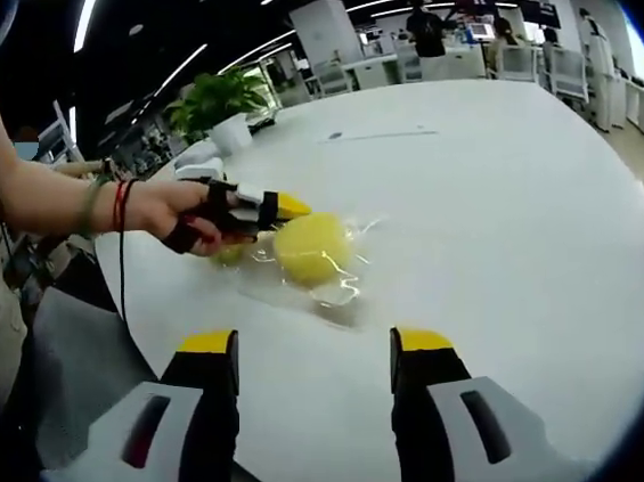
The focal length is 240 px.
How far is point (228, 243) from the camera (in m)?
0.300
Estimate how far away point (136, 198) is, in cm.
20.7
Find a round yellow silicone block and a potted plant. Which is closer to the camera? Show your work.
Round yellow silicone block: pixel (310, 244), depth ≈ 23.8 cm
Potted plant: pixel (219, 99), depth ≈ 69.6 cm
Depths: 23.8 < 69.6
Closer to the camera: round yellow silicone block
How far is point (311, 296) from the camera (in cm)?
23.7
